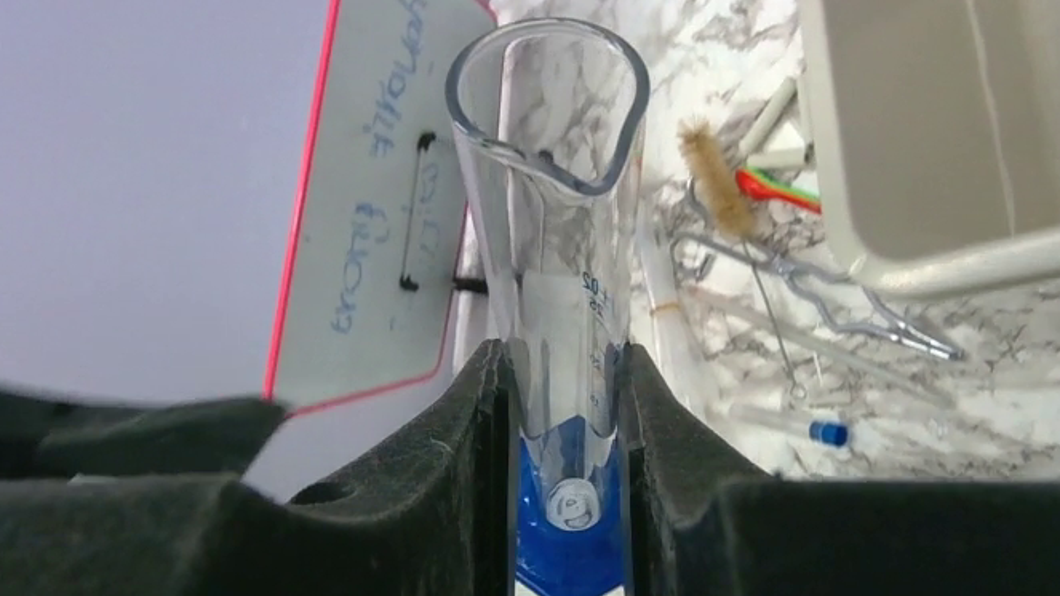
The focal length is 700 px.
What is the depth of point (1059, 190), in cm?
30.4
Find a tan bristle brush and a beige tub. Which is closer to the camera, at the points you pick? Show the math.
Tan bristle brush: at (717, 186), depth ~ 46.7 cm
Beige tub: at (1036, 13), depth ~ 32.1 cm
Depths: 32.1 < 46.7
Closer to the camera: beige tub
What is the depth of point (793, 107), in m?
0.45
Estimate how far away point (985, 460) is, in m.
0.33
